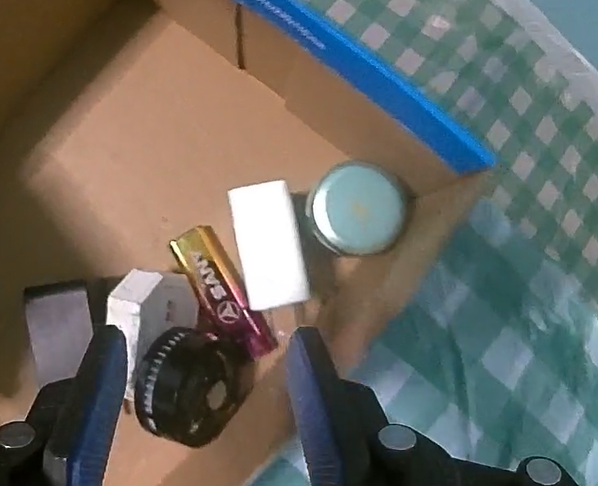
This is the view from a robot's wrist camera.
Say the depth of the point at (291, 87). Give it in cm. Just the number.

25.9

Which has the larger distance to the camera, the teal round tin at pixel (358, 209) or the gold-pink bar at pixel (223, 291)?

gold-pink bar

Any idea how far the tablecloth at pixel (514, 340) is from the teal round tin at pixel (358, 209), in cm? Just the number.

15.6

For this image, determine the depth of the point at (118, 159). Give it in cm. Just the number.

27.9

